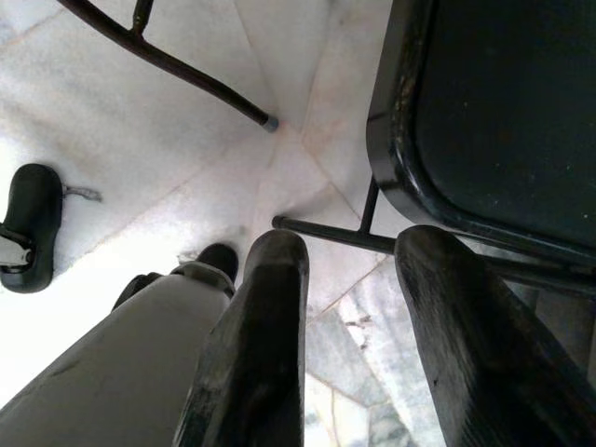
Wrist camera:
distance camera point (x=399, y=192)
About 25.1 cm.
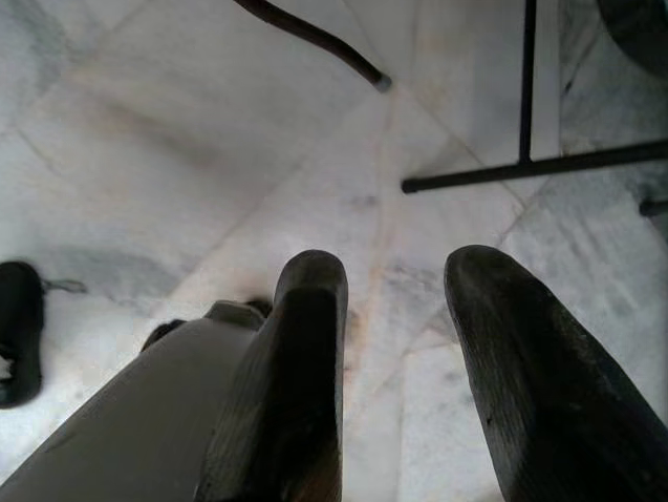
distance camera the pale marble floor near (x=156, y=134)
About 59.5 cm.
